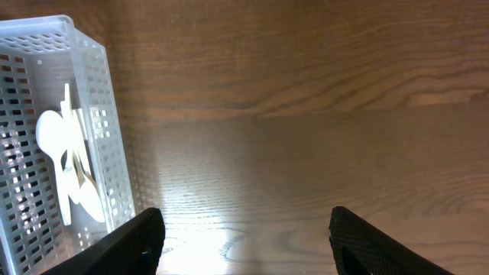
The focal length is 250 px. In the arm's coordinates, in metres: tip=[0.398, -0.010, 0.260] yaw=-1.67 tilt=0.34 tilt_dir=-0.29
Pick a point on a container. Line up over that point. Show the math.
Container: at (51, 56)
Where the gripper would land: (231, 142)
Offset right in the image ≈ -0.244 m
Offset up in the image ≈ 0.118 m
Image right, in the arm's axes = (cos(yaw), sin(yaw)) = (cos(-1.67), sin(-1.67)) = (-0.099, -0.995)
Image up, in the arm's axes = (-sin(yaw), cos(yaw)) = (0.995, -0.099)
Move = offset right · image right + offset up · image up = -0.244 · (-0.099, -0.995) + 0.118 · (0.995, -0.099) = (0.142, 0.231) m
Goal = tip + move = (0.398, -0.010) + (0.142, 0.231) = (0.540, 0.221) m
Distance to move = √(0.142² + 0.231²) = 0.271 m
Lined up already (within 0.02 m)? 0.271 ≥ 0.02, so no
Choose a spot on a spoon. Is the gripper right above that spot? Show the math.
Spoon: at (51, 137)
Where the gripper would land: (231, 142)
Offset right in the image ≈ -0.249 m
Offset up in the image ≈ 0.008 m
Image right, in the arm's axes = (cos(yaw), sin(yaw)) = (cos(-1.67), sin(-1.67)) = (-0.099, -0.995)
Image up, in the arm's axes = (-sin(yaw), cos(yaw)) = (0.995, -0.099)
Move = offset right · image right + offset up · image up = -0.249 · (-0.099, -0.995) + 0.008 · (0.995, -0.099) = (0.033, 0.247) m
Goal = tip + move = (0.398, -0.010) + (0.033, 0.247) = (0.431, 0.237) m
Distance to move = √(0.033² + 0.247²) = 0.249 m
Lined up (within 0.02 m)? 0.249 ≥ 0.02, so no
